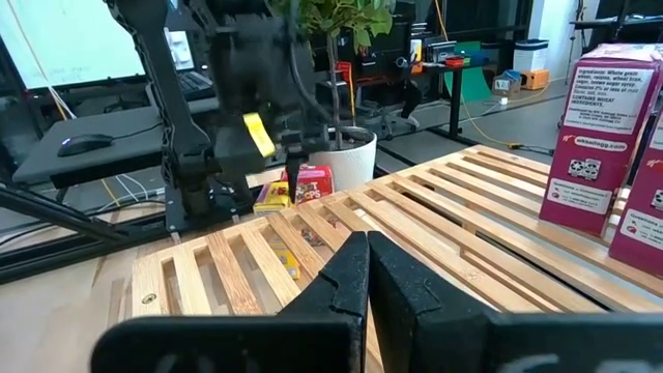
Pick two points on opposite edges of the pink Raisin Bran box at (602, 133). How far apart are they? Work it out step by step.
Physical span ≈ 12.7 cm
Edges: (579, 229), (625, 44)
Apparent span = √((625 − 579)² + (229 − 44)²) = 191 px
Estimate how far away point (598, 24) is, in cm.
299.0
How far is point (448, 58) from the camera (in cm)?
280.2
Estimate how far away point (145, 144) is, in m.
0.947
